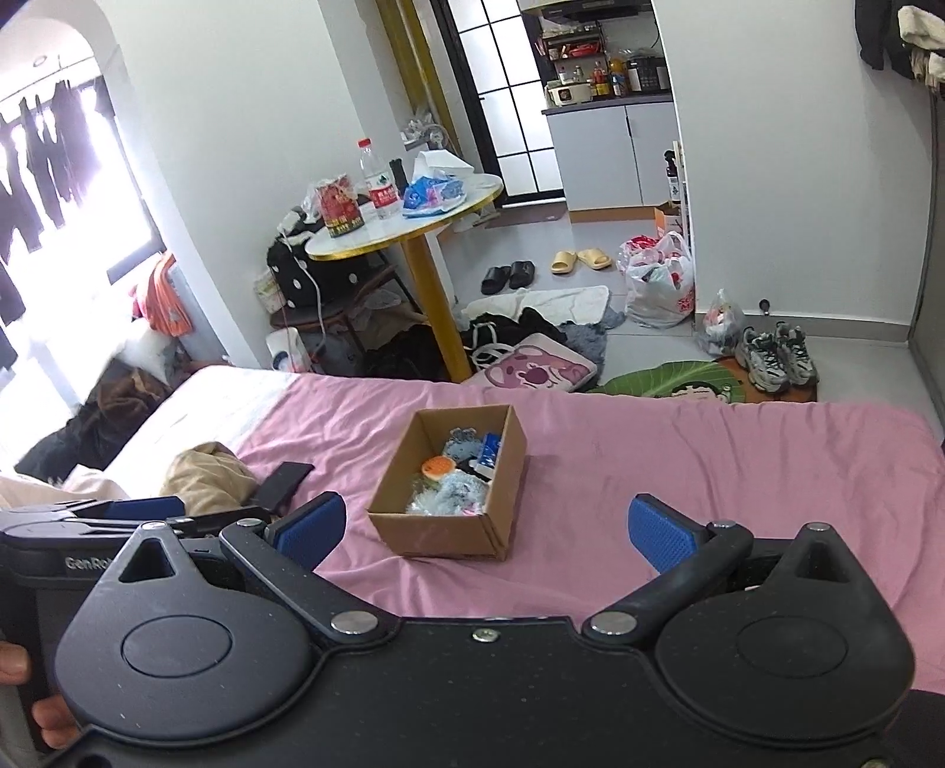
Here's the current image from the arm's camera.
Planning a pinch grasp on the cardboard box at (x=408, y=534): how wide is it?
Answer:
Around 16.8 centimetres across.
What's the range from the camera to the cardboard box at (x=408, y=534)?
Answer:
Estimated at 46.9 centimetres.
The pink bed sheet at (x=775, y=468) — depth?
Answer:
45.2 centimetres from the camera.
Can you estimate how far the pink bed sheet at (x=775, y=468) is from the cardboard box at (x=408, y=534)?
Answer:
I'd say 45.1 centimetres.
